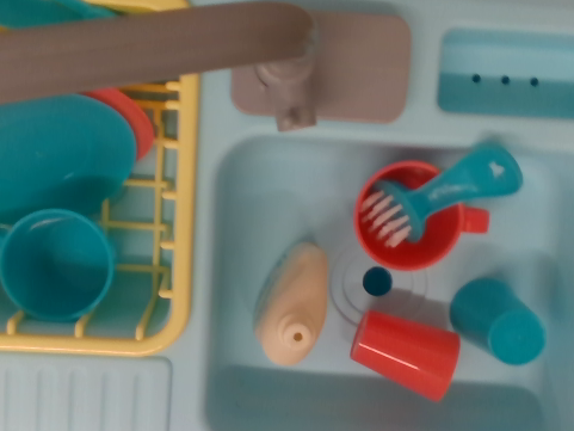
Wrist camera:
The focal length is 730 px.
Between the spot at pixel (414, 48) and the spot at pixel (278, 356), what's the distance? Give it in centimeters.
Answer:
16.2 centimetres
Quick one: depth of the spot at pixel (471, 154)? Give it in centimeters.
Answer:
36.8 centimetres
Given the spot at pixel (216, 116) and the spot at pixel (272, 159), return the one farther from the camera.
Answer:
the spot at pixel (272, 159)
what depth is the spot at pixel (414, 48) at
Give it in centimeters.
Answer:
35.7 centimetres
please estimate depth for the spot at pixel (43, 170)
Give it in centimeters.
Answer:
38.4 centimetres
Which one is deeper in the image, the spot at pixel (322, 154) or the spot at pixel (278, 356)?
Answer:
the spot at pixel (322, 154)
